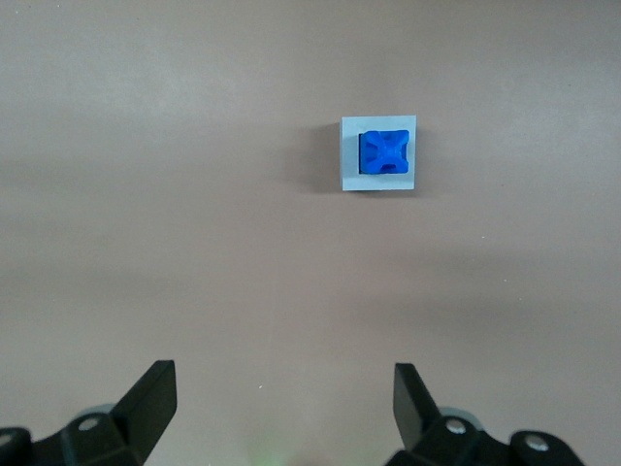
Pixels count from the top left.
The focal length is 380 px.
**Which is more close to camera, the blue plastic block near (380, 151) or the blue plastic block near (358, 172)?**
blue plastic block near (380, 151)

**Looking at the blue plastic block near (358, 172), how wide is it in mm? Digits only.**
91

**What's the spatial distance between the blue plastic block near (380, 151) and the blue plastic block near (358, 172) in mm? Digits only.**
78

